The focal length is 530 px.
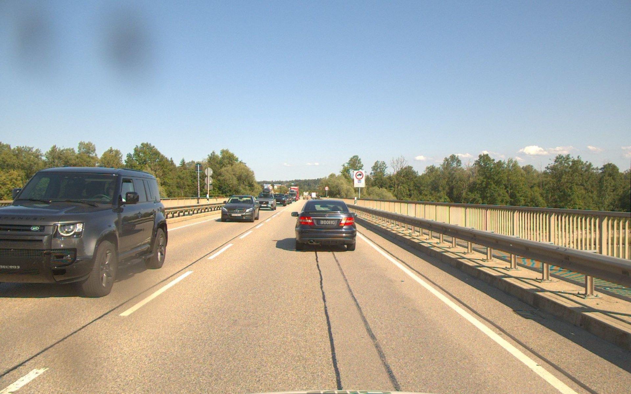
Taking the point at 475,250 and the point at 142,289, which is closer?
the point at 142,289

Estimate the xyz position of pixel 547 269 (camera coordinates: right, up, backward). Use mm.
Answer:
(4097, -1301, -9608)

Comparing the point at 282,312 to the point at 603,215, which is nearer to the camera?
the point at 282,312

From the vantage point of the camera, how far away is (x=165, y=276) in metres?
9.78

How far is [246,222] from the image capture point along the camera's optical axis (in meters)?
28.5

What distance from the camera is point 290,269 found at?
35.7 feet

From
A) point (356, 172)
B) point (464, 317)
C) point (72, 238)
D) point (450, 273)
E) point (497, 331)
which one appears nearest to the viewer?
point (497, 331)

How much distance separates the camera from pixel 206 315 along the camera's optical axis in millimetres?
6683

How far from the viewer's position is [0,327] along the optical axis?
5.91m

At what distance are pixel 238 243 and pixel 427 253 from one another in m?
5.81

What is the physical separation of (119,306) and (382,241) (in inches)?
459

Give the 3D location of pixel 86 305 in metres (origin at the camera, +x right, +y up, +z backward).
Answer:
(-3.15, -1.44, -7.16)

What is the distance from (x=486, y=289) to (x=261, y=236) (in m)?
11.7

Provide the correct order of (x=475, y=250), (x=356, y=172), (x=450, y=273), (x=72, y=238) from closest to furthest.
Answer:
(x=72, y=238) → (x=450, y=273) → (x=475, y=250) → (x=356, y=172)

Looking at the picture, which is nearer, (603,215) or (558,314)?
(558,314)

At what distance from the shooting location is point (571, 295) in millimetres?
7292

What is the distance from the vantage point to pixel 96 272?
774 centimetres

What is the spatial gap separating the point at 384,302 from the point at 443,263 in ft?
16.3

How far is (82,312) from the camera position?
22.1 feet

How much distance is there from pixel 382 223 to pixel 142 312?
19125 mm

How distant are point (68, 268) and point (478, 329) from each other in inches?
228

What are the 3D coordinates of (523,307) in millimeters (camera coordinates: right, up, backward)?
(2820, -1511, -7392)

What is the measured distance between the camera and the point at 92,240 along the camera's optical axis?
7.72 meters
